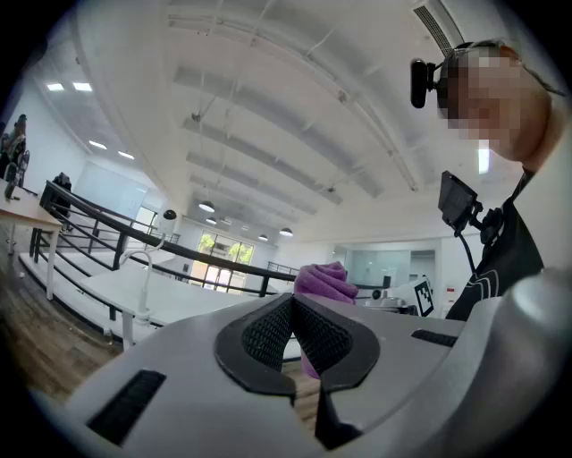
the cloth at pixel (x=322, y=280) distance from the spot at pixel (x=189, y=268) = 887 centimetres.
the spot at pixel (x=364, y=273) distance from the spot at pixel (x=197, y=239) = 833 centimetres.
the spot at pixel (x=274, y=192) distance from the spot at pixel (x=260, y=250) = 351 centimetres.
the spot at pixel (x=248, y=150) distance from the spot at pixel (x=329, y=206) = 370 centimetres.
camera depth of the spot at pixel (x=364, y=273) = 512 centimetres.
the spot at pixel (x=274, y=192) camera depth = 534 centimetres.
